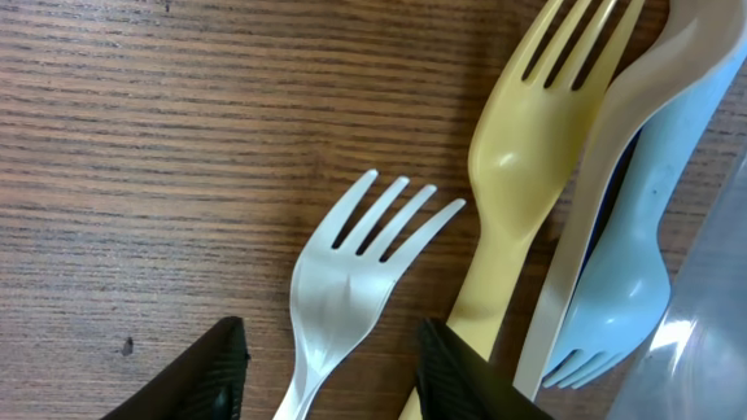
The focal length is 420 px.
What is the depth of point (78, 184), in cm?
10.2
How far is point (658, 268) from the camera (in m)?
0.109
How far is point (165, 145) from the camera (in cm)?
9.9
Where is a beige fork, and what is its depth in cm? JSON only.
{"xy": [646, 95], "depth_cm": 8.8}
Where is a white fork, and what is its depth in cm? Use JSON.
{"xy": [354, 278], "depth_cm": 11.0}
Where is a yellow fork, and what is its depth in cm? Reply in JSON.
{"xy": [529, 161], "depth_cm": 9.7}
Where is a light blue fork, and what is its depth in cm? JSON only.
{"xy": [628, 298], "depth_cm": 10.9}
